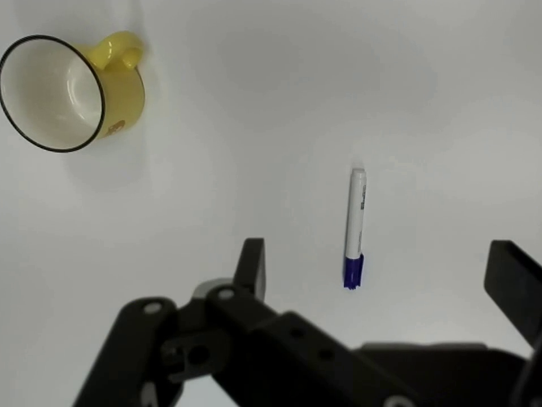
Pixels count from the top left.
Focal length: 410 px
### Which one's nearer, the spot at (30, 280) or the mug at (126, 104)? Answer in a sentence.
The nearer to the camera, of the spot at (30, 280) and the mug at (126, 104), is the mug at (126, 104).

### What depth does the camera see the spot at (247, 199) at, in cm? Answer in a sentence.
From the lens, the spot at (247, 199) is about 45.3 cm away.

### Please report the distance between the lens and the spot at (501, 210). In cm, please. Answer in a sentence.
The distance from the camera to the spot at (501, 210) is 40.4 cm.

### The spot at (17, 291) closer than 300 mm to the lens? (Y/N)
N

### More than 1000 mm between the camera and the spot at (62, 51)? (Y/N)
N

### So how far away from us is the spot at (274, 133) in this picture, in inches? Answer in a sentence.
The depth of the spot at (274, 133) is 16.7 in.

